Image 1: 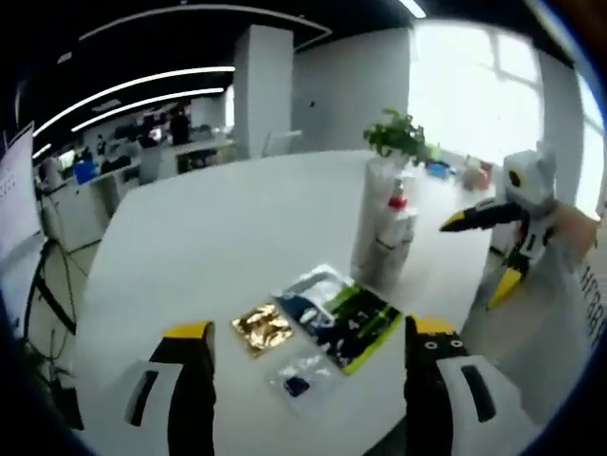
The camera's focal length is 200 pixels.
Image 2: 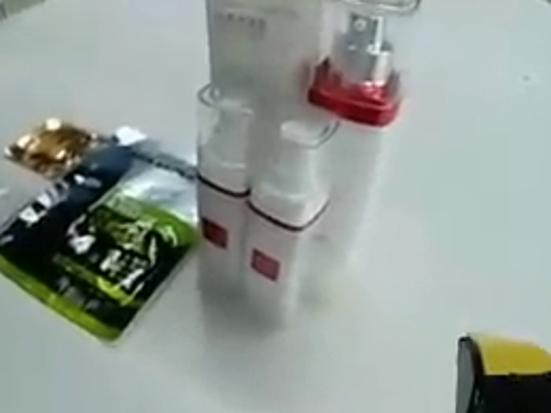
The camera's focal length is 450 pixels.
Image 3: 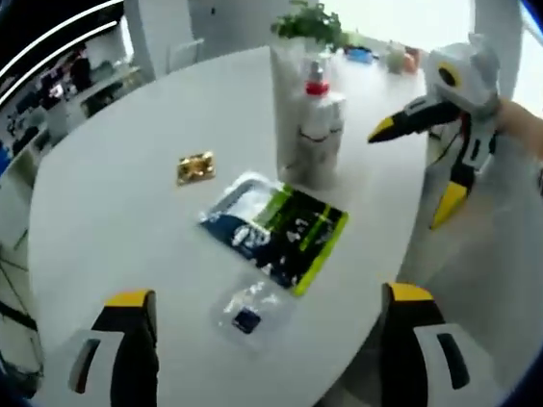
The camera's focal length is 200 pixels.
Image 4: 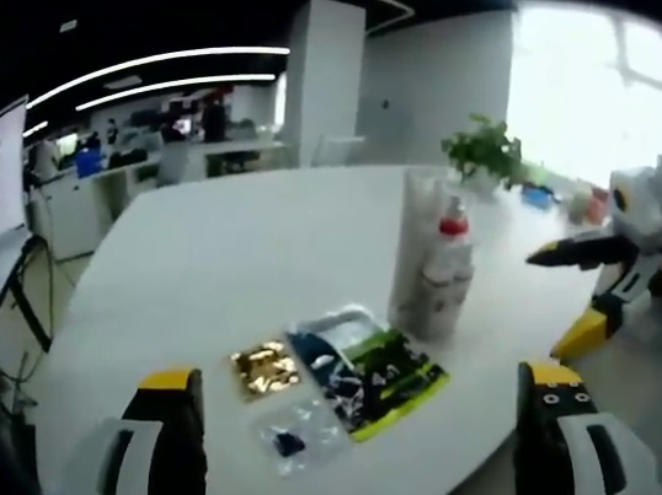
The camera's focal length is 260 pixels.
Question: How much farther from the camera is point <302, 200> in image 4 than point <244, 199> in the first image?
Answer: 15.1 cm

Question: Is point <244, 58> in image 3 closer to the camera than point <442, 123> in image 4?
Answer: Yes

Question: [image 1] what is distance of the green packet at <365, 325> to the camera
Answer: About 23.3 cm

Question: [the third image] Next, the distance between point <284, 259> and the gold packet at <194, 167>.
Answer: About 21.1 cm

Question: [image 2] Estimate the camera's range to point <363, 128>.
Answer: About 17.5 cm

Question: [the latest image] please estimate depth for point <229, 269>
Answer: About 40.8 cm

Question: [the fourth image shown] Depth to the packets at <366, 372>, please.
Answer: About 23.9 cm

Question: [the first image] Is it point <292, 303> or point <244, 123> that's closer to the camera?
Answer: Point <292, 303>

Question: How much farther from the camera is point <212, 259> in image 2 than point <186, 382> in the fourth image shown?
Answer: 14.7 cm

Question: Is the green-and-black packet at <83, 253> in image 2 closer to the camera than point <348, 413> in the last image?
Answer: No

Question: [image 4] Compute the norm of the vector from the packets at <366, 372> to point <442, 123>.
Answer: About 294.8 cm

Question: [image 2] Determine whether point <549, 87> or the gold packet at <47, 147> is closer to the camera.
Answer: The gold packet at <47, 147>

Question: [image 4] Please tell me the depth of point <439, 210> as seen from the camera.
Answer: About 24.8 cm

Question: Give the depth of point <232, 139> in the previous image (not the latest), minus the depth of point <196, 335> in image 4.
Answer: 9.1 cm

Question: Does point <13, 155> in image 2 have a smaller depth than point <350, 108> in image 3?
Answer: Yes

